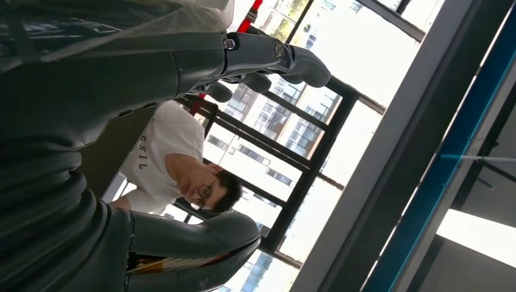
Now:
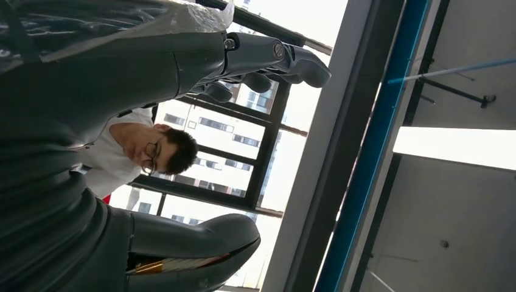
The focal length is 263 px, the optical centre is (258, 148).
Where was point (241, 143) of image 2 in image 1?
[274, 178]
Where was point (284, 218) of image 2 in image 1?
[302, 270]
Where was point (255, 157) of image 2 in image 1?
[285, 200]
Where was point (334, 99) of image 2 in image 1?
[378, 161]
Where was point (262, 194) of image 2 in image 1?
[285, 236]
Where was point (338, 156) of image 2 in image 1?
[371, 219]
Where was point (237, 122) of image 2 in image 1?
[275, 159]
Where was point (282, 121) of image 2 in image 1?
[320, 170]
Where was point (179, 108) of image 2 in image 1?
[223, 134]
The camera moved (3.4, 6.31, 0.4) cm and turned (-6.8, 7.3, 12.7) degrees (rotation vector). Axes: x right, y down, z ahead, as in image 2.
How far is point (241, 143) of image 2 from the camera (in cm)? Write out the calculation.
Same point in image 1: (274, 178)
Lens distortion: small
Corrected for the turn = (274, 178) rotated by (6.8, -7.3, -12.7) degrees = (243, 146)
Disparity in y = 146 - 143 = 3 px, too small to triangulate
Estimated depth ≈ 233.6 cm
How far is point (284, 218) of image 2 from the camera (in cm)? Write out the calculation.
Same point in image 1: (302, 270)
Lens distortion: small
Corrected for the turn = (302, 270) rotated by (6.8, -7.3, -12.7) degrees = (288, 224)
Disparity in y = 224 - 218 = 6 px, too small to triangulate
Estimated depth ≈ 224.6 cm
